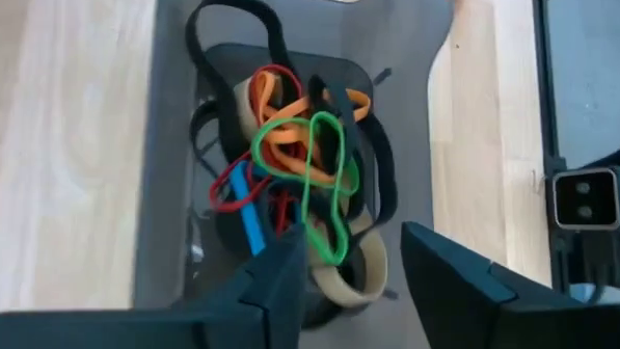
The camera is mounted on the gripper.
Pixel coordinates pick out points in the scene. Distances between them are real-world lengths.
est. distance pixel (325, 1) to pixel (380, 151): 9.4 cm
pixel (380, 151) camera range: 21.6 cm
pixel (293, 12)-to-pixel (553, 264) depth gap: 7.2 cm
